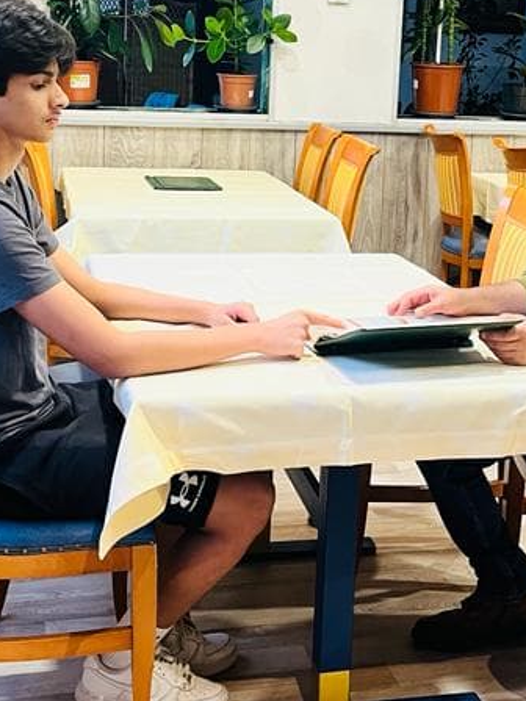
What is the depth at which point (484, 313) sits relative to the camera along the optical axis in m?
2.53

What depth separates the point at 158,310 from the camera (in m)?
2.40

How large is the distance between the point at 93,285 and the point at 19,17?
582 mm

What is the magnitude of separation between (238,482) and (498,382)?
52cm

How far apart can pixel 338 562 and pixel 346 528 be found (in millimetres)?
66

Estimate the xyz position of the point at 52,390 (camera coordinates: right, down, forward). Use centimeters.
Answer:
(-39, 7, 233)

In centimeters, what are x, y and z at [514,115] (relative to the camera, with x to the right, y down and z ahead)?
(134, -125, 624)

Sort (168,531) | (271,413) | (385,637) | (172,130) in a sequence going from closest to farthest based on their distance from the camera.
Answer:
(271,413)
(168,531)
(385,637)
(172,130)

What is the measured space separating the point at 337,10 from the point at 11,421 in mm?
3615

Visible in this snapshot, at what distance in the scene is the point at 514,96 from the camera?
21.1 feet

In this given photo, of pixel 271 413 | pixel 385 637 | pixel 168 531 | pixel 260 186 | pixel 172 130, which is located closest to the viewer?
pixel 271 413

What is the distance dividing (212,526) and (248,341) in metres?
0.37

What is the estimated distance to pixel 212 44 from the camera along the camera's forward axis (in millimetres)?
5142

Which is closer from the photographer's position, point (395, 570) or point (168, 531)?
point (168, 531)

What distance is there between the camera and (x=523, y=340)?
2.13m

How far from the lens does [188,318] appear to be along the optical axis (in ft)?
7.79

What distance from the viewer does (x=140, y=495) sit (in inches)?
77.1

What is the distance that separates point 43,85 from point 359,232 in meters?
3.59

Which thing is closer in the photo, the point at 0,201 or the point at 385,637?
the point at 0,201

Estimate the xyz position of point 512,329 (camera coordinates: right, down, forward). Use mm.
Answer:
(444, -37, 2133)

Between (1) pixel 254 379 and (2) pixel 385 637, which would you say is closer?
(1) pixel 254 379

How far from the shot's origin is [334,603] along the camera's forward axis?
2.33 metres

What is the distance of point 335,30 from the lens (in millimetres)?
5322
